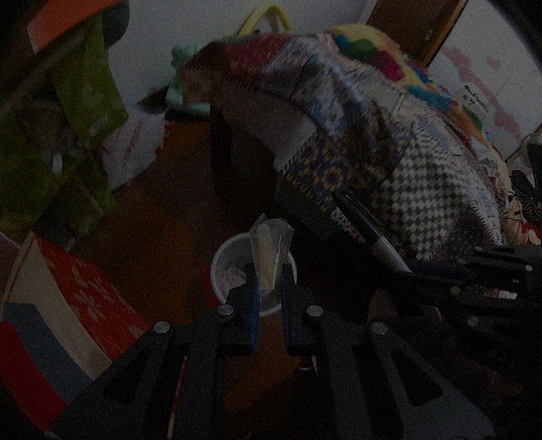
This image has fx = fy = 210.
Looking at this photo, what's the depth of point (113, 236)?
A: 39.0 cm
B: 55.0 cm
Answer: B
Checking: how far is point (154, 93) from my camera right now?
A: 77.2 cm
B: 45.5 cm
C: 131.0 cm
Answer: A
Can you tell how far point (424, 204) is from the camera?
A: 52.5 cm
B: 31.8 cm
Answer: B
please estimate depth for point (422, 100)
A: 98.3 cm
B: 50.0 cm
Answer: B
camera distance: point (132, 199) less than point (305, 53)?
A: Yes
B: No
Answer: B
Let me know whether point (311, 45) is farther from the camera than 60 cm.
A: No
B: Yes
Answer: A
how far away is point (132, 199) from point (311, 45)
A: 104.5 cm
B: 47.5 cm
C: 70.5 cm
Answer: C
